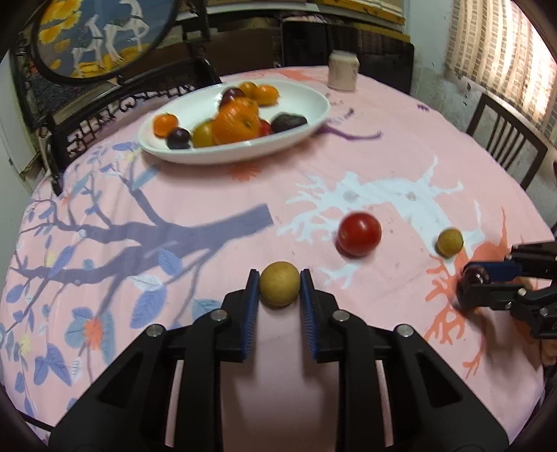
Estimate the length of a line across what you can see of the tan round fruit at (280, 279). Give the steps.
Real size ≈ 2.6 cm
Edges: (280, 261), (280, 307)
Size in pixels = 307 - 261 = 46 px
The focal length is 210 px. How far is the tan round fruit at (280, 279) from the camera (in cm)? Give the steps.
Distance = focal length × real size / size in pixels = 210 × 2.6 / 46 = 11.9 cm
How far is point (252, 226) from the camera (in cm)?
16.3
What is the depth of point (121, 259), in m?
0.14
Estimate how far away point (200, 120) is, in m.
0.28
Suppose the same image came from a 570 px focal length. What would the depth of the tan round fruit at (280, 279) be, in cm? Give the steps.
Distance = focal length × real size / size in pixels = 570 × 2.6 / 46 = 32.2 cm
